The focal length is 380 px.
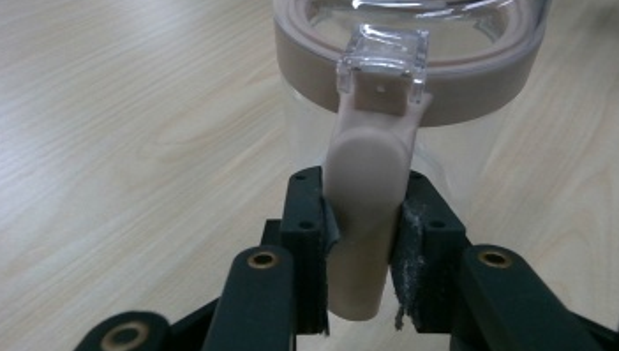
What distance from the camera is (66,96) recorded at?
9.65 inches

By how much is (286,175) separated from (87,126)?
12.4 centimetres

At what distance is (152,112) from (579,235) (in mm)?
233

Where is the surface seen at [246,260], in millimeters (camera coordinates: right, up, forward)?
(-12, -16, 72)

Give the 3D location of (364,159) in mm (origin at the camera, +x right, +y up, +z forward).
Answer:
(11, 3, 79)

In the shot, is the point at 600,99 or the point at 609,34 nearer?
the point at 600,99

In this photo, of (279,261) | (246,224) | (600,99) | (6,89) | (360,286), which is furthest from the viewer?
(6,89)

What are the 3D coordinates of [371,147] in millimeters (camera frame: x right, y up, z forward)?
(13, 6, 78)

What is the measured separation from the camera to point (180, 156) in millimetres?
206

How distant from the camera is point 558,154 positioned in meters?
0.197

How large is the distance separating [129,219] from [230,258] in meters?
0.053

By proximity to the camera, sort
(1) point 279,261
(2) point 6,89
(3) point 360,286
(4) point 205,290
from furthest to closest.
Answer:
(2) point 6,89
(4) point 205,290
(3) point 360,286
(1) point 279,261

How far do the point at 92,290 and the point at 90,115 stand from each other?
0.119 metres

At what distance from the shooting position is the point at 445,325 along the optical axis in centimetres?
7.8

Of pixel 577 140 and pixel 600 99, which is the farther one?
pixel 600 99

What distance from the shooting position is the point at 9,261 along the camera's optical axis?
16.7 centimetres

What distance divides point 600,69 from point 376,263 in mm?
258

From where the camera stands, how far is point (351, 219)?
0.277ft

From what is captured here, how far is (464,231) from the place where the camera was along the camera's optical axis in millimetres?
74

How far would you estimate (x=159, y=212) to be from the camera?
0.596 ft

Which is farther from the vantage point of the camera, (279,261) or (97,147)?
(97,147)

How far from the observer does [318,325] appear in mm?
79

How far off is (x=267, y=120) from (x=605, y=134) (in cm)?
19.1
